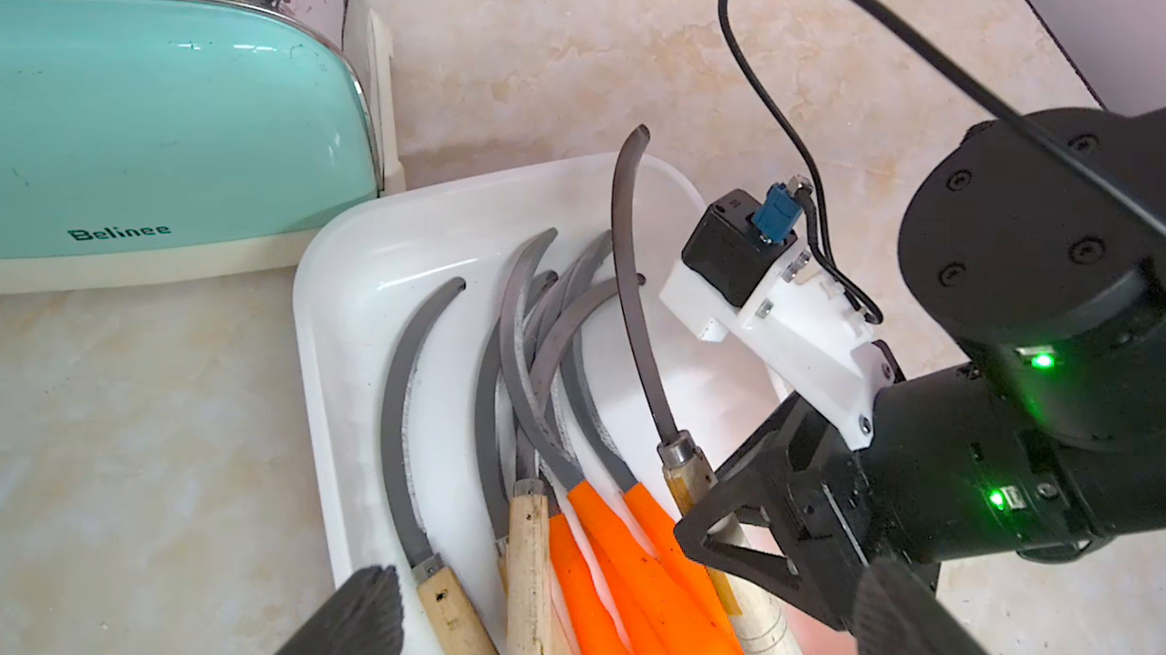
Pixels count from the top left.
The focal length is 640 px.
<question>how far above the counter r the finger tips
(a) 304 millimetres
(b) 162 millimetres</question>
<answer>a</answer>
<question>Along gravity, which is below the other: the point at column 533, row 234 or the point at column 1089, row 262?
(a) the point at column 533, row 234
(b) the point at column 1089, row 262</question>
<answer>a</answer>
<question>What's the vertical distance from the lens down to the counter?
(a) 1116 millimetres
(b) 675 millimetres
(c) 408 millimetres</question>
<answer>c</answer>
